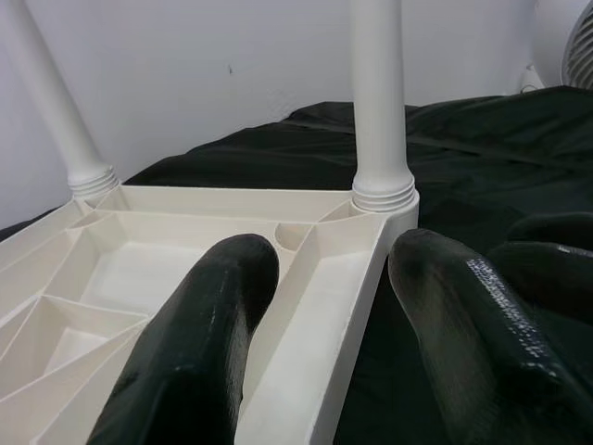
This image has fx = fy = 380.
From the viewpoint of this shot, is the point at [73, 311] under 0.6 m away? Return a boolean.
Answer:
True
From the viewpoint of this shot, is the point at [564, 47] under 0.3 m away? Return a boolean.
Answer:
False
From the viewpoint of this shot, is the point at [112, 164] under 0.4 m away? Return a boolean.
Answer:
False
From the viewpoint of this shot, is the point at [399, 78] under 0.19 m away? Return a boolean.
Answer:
False
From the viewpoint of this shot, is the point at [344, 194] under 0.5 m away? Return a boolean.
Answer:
True
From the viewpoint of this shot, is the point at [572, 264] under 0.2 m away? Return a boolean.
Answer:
True
